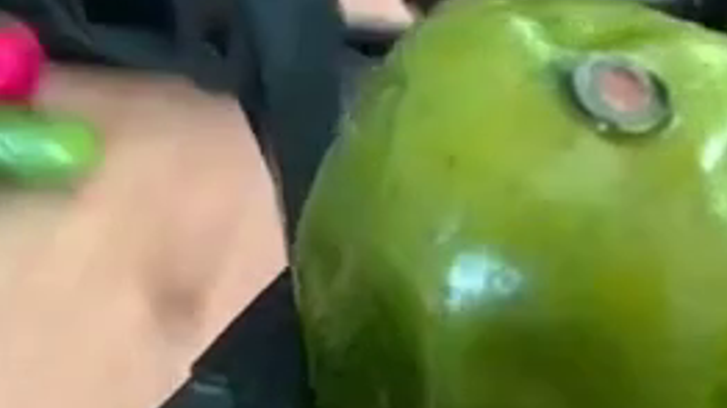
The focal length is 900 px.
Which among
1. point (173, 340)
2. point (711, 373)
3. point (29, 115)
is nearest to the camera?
point (711, 373)

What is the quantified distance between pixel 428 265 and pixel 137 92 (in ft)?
1.847

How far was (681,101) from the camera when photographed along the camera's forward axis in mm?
70

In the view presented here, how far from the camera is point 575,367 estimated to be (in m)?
0.067

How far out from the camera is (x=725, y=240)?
0.066 meters

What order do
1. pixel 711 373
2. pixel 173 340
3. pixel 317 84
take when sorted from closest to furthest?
pixel 711 373 → pixel 317 84 → pixel 173 340

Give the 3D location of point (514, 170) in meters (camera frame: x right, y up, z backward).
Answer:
(0.012, 0.003, -0.068)

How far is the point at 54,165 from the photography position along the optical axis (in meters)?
0.510

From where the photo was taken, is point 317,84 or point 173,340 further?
point 173,340

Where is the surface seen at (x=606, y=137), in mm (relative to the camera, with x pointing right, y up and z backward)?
(19, 5, -68)

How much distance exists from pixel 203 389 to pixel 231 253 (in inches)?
16.56

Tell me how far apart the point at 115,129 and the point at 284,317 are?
509mm

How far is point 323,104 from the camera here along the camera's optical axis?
0.422 ft

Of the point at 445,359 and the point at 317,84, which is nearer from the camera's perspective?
the point at 445,359

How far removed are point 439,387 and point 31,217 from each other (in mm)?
475

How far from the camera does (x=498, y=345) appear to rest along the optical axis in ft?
0.221

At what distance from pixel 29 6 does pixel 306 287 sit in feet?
2.033

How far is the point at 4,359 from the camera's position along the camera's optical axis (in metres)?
0.431

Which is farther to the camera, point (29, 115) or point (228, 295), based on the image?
point (29, 115)

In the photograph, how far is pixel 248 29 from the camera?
0.135 meters

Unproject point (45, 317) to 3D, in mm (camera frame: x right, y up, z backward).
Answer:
(-154, -55, -451)

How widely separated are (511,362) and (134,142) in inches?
20.43

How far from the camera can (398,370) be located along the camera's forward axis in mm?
72
